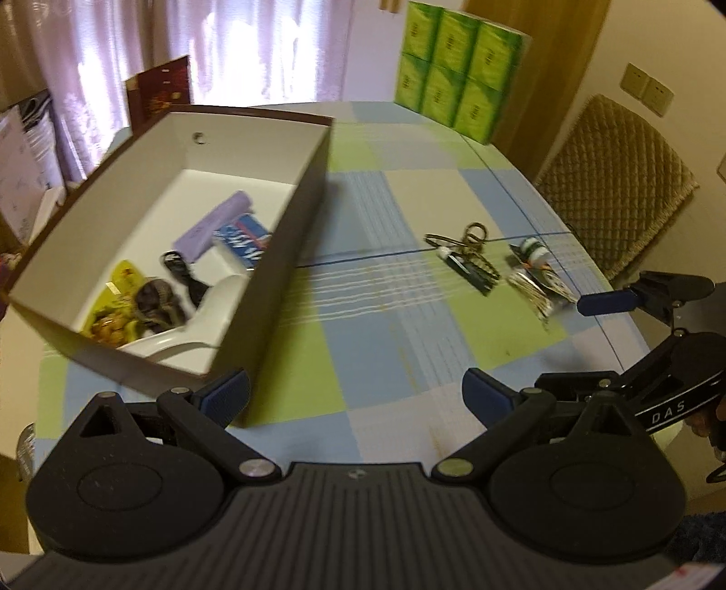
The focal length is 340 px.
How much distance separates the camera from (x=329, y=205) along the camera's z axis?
45.8 cm

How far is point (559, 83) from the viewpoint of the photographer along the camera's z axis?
744mm

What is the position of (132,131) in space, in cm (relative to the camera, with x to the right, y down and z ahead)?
(-38.2, -26.9, 43.6)

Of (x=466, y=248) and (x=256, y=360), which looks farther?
(x=466, y=248)

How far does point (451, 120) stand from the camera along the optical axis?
64.9cm

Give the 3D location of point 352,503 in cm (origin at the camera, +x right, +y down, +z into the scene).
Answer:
(-0.1, 3.8, 5.2)

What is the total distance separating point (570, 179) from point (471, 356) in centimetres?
83.0

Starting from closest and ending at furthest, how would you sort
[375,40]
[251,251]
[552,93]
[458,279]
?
[251,251] < [458,279] < [552,93] < [375,40]

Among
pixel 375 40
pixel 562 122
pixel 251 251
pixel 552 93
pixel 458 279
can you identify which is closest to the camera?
pixel 251 251

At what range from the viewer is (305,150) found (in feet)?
1.362

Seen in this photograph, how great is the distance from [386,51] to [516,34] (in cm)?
61.1

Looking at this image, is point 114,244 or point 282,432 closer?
point 282,432

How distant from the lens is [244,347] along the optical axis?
9.54 inches

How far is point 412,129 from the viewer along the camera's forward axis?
63.1 cm

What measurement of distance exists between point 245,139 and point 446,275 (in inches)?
12.74

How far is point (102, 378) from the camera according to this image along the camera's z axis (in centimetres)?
26.7

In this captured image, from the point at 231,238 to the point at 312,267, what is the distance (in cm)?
10.0

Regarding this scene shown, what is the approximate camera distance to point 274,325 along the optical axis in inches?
13.20

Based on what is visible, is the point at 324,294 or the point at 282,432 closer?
the point at 282,432

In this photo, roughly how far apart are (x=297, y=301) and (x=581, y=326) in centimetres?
36.9

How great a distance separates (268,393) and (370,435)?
0.100 meters

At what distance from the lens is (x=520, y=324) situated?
373 millimetres

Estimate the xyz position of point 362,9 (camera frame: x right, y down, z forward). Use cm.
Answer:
(2.2, -108.1, 97.3)
